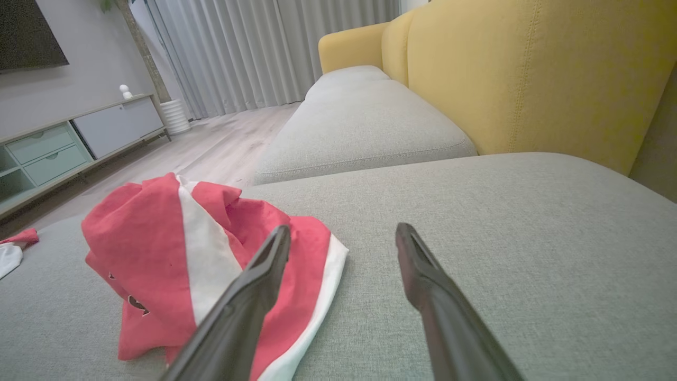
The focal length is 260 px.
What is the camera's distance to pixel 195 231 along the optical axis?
0.19 metres

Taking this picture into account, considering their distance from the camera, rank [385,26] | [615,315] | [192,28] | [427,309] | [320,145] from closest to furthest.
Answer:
1. [427,309]
2. [615,315]
3. [320,145]
4. [385,26]
5. [192,28]

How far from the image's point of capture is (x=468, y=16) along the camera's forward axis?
0.62 metres

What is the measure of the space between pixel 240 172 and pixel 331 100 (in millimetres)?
852

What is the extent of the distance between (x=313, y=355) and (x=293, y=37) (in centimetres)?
379.9

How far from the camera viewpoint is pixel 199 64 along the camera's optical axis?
133.07 inches

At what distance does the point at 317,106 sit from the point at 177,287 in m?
0.96

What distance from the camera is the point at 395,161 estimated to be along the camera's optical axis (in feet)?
1.96

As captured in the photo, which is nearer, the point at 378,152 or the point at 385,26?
the point at 378,152

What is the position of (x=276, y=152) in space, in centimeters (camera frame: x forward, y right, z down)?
(68.6, -16.4, -15.7)

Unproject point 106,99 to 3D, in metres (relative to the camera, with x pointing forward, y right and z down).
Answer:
(2.438, -2.272, -1.099)

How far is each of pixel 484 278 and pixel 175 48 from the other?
4.37 metres

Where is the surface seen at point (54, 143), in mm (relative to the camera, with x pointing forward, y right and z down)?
(1686, -1952, -469)

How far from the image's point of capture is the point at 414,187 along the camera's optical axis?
0.36 metres

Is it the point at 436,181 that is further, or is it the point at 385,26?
the point at 385,26

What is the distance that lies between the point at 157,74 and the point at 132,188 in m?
3.65

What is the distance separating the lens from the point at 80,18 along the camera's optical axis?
2214 mm

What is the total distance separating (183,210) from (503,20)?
0.64 meters

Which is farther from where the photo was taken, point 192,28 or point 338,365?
point 192,28

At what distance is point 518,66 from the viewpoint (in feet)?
1.56

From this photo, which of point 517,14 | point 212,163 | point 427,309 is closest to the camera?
point 427,309

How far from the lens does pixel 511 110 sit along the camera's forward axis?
520 mm

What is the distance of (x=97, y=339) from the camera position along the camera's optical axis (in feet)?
0.74
